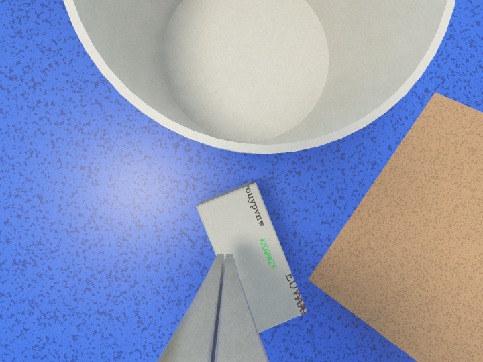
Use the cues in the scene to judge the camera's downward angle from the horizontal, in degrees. 87 deg.
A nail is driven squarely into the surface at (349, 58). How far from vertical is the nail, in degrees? 81 deg.
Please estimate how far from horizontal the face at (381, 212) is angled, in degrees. 22 deg.
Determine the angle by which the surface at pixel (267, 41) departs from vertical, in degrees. 90 deg.
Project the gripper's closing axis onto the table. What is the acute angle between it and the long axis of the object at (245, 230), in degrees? 69 deg.
